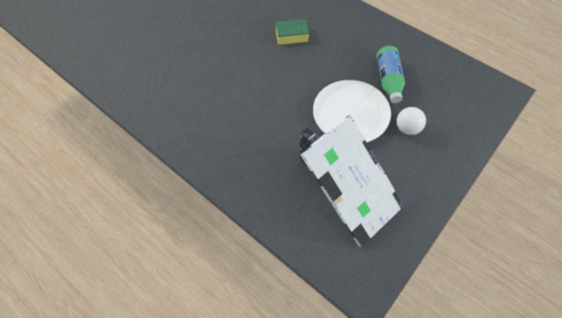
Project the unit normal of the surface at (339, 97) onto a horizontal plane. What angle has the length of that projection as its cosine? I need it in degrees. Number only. 90
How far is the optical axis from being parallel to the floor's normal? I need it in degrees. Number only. 29
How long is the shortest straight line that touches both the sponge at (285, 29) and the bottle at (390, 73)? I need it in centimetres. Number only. 20.9
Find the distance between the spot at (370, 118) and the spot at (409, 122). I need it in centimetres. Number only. 11.0
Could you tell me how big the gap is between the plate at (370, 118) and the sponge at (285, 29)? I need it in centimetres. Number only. 18.8
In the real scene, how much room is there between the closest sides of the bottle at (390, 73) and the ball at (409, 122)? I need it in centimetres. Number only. 3.8
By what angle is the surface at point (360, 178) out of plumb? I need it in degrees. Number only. 51
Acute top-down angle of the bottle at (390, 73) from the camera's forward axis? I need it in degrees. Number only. 1
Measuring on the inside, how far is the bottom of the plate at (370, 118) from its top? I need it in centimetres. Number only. 1.7
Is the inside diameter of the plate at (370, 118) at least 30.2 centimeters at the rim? No
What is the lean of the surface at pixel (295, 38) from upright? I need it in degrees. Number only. 1
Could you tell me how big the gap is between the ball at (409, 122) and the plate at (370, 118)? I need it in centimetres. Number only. 1.8
